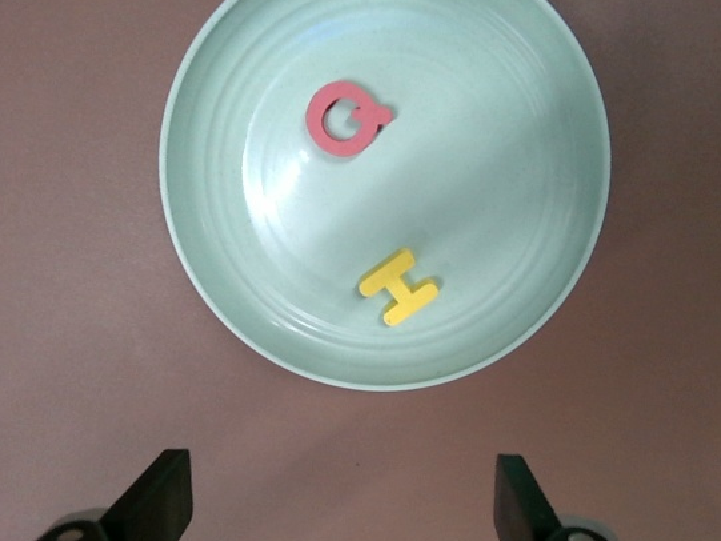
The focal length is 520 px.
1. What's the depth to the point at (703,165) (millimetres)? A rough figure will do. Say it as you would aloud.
two hundred forty-nine millimetres
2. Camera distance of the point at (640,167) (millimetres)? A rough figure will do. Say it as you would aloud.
two hundred fifty millimetres
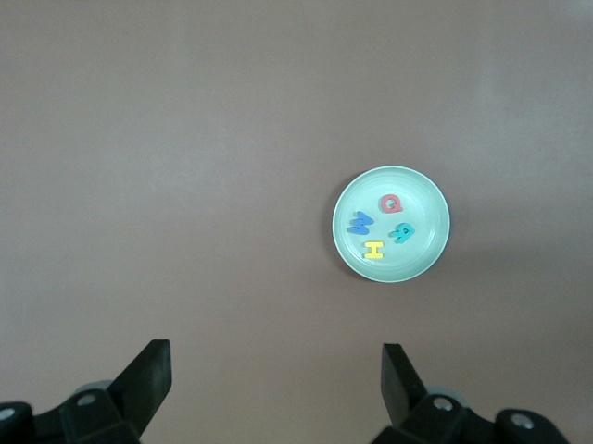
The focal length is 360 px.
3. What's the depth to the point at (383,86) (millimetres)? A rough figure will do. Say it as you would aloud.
six hundred eleven millimetres
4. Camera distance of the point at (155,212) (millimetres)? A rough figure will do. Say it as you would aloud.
six hundred thirty-eight millimetres
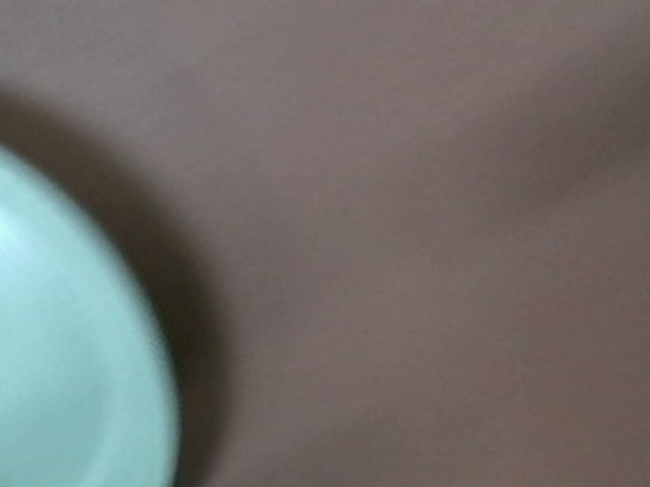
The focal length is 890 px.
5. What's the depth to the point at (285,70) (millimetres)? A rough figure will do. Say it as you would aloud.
two hundred seventy-seven millimetres
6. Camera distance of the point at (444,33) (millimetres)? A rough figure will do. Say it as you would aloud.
two hundred sixty-seven millimetres
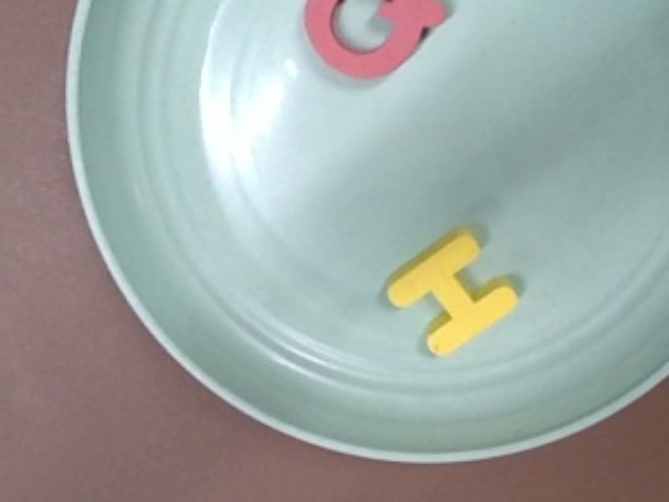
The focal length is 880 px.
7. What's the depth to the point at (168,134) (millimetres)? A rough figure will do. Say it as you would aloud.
two hundred sixty-three millimetres
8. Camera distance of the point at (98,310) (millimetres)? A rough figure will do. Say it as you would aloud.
two hundred eighty-nine millimetres
